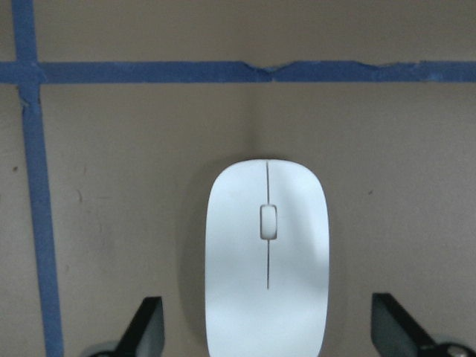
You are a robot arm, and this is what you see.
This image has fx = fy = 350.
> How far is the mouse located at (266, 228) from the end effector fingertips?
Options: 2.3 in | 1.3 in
1.3 in
